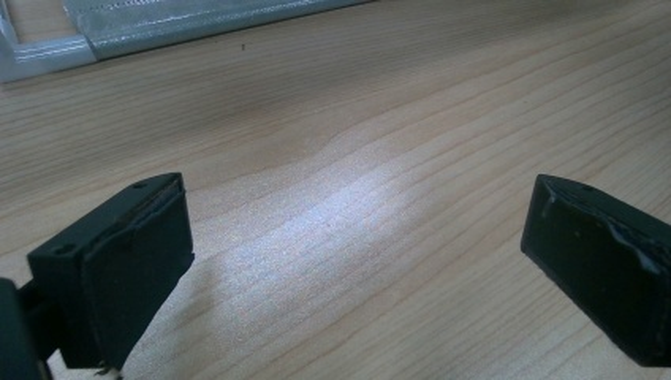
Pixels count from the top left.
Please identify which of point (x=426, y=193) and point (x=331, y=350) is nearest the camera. point (x=331, y=350)
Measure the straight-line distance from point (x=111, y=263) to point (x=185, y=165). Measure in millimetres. 76
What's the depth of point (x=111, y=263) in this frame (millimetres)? 62
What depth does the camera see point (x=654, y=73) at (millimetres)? 221
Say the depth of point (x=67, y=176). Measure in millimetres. 122
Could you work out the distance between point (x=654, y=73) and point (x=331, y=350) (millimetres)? 269
